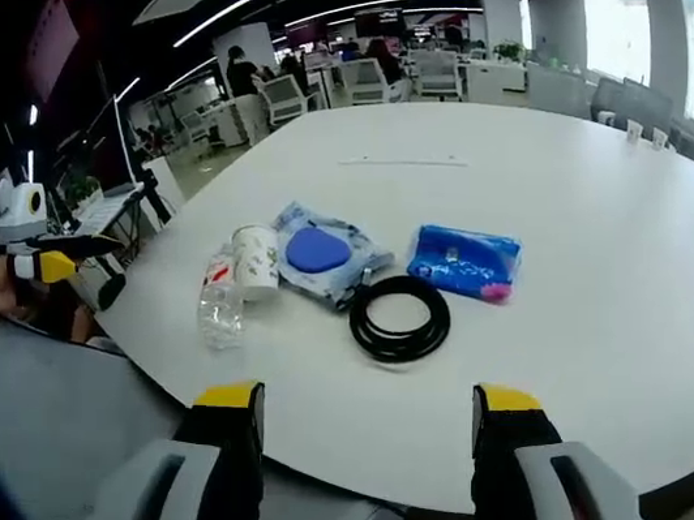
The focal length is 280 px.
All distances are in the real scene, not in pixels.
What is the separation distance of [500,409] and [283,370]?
246 mm

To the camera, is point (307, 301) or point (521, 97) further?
point (521, 97)

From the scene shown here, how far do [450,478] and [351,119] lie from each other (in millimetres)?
1018

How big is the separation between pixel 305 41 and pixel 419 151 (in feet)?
10.99

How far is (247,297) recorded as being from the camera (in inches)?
13.31

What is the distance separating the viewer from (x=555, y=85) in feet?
3.91

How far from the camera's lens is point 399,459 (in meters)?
0.19

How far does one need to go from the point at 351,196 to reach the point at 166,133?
18.719 feet

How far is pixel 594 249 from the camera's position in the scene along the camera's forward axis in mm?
281

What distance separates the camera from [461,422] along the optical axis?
0.20 meters

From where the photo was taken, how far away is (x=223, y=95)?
4372 millimetres

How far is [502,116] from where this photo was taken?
2.376 feet

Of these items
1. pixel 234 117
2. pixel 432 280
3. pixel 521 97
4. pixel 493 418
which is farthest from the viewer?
pixel 234 117

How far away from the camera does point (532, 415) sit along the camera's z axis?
0.217 feet

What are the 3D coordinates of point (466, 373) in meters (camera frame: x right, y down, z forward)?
(0.113, 0.109, 0.230)

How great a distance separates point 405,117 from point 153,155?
5.51 m

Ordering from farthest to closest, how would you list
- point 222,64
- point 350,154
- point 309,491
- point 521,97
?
1. point 222,64
2. point 521,97
3. point 350,154
4. point 309,491

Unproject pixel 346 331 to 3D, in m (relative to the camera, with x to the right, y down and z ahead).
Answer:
(-0.001, 0.079, 0.297)

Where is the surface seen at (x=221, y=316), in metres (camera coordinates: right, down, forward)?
(-0.158, 0.069, 0.315)

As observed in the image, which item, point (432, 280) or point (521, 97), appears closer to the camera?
point (432, 280)

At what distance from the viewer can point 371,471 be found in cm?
18.5

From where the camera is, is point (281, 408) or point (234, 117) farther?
point (234, 117)

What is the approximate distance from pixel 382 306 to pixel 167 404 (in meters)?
0.32
